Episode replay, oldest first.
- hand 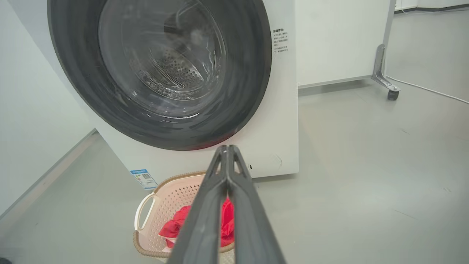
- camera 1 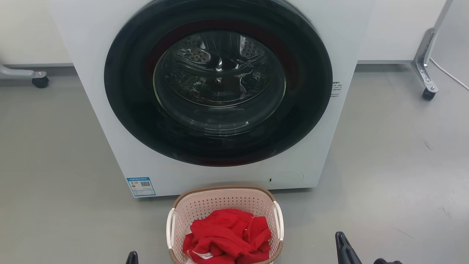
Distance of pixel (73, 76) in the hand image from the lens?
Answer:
0.429 m
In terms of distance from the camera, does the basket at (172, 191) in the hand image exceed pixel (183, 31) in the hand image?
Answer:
yes
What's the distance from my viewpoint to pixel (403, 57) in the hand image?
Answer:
1.282 m
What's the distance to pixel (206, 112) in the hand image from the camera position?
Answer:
0.499 m
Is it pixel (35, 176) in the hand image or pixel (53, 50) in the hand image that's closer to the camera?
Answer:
pixel (53, 50) in the hand image
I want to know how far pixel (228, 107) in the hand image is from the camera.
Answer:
0.477 m
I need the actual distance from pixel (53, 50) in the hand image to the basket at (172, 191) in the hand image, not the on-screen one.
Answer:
0.479 m
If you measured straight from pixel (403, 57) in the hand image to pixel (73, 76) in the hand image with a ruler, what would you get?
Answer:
1.927 m
